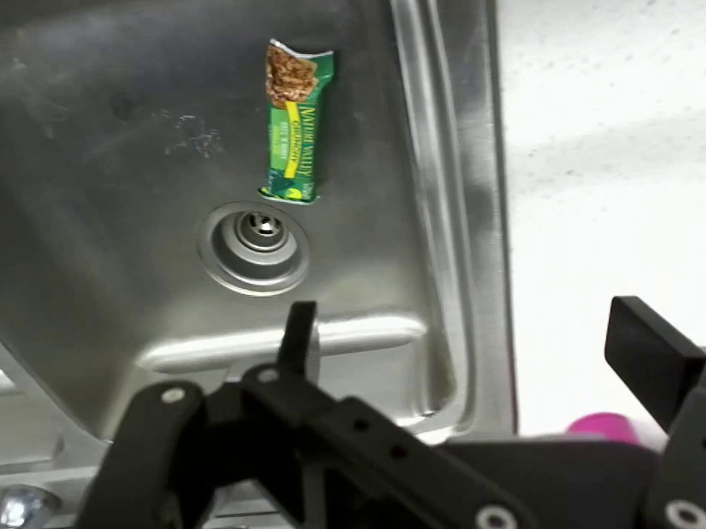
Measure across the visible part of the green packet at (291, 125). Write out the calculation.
Physical span ≈ 12.4 cm
Endpoints: (281, 201), (301, 54)
Span in pixels = √((301 - 281)² + (201 - 54)²) = 148 px
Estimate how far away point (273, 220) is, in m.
0.534
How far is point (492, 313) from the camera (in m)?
0.394
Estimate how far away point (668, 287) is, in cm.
37.6
